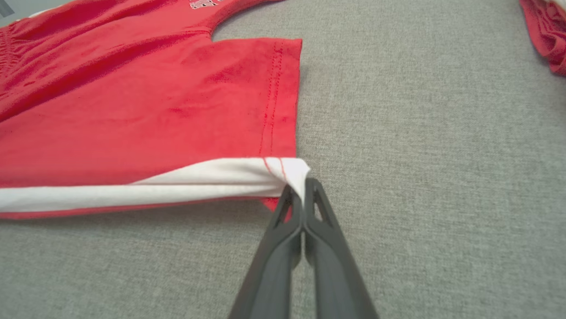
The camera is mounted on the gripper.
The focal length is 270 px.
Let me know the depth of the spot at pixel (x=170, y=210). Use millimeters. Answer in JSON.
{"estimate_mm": 149}
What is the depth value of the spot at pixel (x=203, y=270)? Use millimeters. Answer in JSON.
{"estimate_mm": 128}
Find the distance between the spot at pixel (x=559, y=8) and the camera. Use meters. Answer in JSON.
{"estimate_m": 0.171}
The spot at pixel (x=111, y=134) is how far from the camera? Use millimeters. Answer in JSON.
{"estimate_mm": 181}
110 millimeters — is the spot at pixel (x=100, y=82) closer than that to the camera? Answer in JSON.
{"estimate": false}
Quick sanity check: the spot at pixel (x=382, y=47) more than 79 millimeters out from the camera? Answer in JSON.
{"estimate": true}
